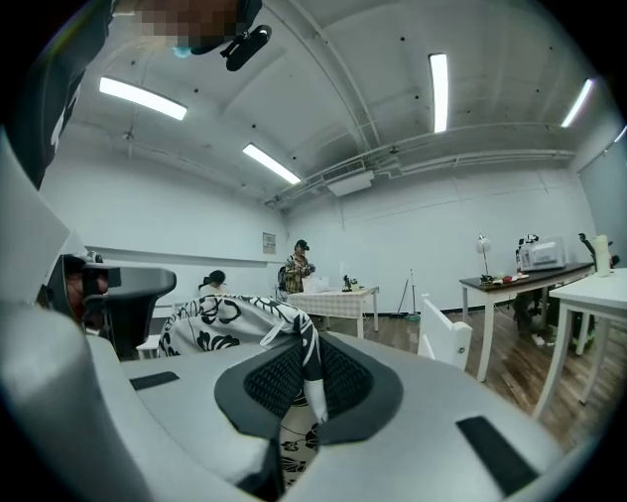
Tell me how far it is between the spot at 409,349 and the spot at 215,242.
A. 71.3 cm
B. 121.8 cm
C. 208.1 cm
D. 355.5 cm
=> D. 355.5 cm
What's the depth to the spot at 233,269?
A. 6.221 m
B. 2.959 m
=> B. 2.959 m
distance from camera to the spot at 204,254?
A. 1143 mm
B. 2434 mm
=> B. 2434 mm
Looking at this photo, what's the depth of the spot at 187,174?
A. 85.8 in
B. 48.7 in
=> A. 85.8 in
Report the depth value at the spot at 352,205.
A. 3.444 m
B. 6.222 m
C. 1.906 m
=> A. 3.444 m
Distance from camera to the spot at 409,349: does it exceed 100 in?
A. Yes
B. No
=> B. No
